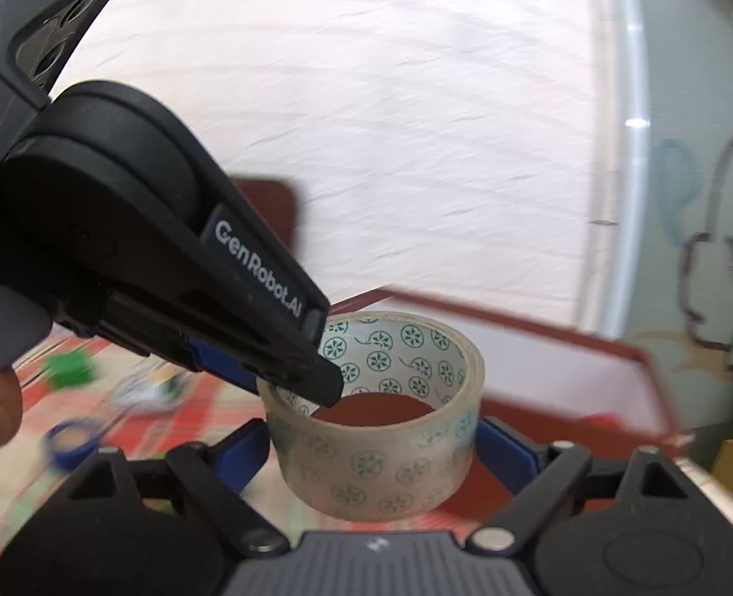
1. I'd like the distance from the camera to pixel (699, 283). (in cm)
61.0 cm
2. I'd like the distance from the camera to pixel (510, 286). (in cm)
58.3 cm
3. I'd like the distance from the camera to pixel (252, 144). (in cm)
50.0 cm
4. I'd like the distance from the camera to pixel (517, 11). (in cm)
50.1 cm
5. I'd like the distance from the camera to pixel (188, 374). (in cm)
39.2 cm
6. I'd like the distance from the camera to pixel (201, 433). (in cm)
29.0 cm
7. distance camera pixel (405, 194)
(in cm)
53.9 cm
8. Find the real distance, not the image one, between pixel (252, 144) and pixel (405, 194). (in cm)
22.6 cm
